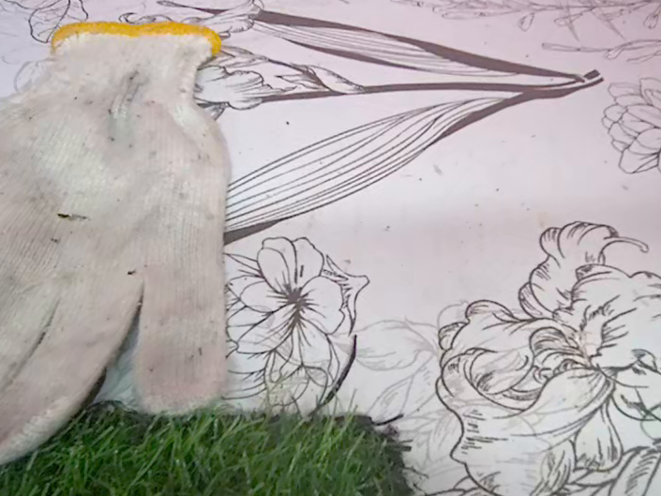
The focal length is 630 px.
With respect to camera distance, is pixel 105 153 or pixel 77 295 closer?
pixel 77 295

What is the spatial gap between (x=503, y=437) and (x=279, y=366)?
0.073 metres

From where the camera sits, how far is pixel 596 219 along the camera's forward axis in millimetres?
229

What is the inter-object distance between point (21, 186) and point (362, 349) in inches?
5.57

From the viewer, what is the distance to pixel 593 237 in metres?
0.224

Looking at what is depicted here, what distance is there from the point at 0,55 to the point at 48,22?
3.1 centimetres

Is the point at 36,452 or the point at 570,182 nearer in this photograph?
the point at 36,452

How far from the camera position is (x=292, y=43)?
32.4 cm

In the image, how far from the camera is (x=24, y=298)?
0.718 ft

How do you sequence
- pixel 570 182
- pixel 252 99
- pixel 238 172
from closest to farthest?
1. pixel 570 182
2. pixel 238 172
3. pixel 252 99

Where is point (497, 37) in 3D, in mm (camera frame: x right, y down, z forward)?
(86, -100, 315)

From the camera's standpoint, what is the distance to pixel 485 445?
17.9 cm

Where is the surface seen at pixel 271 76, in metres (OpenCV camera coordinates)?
(-0.026, -0.075, 0.307)

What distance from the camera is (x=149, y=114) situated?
0.280 meters

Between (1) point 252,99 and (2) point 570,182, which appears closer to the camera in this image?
(2) point 570,182

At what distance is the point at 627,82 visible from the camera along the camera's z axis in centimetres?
28.1

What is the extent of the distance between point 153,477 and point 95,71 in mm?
193

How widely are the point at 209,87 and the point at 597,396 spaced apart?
8.43 inches

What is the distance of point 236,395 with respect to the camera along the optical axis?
19.8 cm

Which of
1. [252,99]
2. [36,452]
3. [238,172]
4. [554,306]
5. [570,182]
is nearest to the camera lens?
[36,452]

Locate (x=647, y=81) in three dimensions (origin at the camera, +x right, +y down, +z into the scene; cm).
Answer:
(14.9, -7.3, 28.0)

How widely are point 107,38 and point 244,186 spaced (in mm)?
117

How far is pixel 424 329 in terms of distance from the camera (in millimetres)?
207
